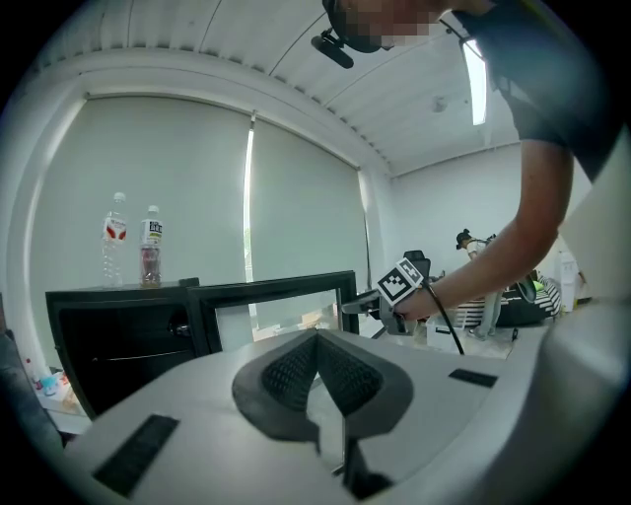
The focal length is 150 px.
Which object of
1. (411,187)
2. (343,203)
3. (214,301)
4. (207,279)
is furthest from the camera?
(411,187)

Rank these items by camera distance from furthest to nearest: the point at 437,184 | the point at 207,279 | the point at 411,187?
the point at 411,187
the point at 437,184
the point at 207,279

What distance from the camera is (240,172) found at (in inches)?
40.98

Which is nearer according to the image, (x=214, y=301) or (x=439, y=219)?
(x=214, y=301)

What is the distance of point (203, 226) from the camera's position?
86.4cm

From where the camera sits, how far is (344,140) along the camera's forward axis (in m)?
1.751

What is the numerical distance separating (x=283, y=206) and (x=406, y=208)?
8.192 ft

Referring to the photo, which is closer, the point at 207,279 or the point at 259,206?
the point at 207,279

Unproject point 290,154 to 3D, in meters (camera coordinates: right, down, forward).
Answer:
(-0.225, -1.068, 1.376)

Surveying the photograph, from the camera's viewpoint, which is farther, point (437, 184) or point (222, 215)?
point (437, 184)

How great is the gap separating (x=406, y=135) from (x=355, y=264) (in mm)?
2217

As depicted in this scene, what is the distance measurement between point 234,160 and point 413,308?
1436 mm

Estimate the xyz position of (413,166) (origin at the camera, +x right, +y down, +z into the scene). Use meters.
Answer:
(1.957, -1.738, 2.289)

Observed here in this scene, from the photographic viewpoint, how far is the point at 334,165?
183.8 cm

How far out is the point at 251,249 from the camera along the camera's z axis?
3.514 feet

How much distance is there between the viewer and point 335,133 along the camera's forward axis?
1625 millimetres

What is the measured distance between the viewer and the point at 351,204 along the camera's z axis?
1984 mm

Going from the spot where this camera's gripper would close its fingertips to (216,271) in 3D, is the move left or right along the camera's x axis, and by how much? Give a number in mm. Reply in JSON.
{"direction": "left", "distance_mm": 648}

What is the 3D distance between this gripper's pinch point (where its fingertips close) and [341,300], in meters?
0.297

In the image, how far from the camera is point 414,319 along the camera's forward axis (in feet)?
0.938

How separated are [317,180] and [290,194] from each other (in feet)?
1.573

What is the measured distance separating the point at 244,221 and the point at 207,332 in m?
0.963

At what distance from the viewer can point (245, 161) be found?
1.068m

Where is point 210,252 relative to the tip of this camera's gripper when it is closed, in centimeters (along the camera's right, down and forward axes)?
(-68.3, -7.5, 77.5)

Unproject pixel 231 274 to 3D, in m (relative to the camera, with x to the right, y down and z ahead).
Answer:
(-0.561, 0.128, 0.963)

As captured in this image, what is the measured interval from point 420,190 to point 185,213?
3.430 m

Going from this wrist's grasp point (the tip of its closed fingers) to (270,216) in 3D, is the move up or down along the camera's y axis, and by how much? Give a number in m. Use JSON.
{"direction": "up", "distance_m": 0.384}
